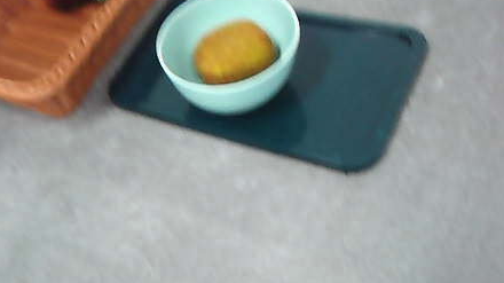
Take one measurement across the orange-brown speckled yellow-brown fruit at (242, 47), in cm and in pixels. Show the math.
Actual span ~ 7.0 cm
Opposite edges: (196, 68), (269, 36)
Apparent span = sqrt((269 - 196)**2 + (68 - 36)**2) = 80 px
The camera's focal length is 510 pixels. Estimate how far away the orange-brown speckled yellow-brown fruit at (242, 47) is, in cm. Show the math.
Distance = focal length * actual span / apparent span = 510 * 7.0 / 80 = 44.6 cm
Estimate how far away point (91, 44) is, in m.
0.462
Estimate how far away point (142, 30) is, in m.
0.548
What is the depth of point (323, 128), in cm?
43.6
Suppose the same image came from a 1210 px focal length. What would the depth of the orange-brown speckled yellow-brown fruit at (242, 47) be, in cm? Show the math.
Distance = focal length * actual span / apparent span = 1210 * 7.0 / 80 = 105.9 cm
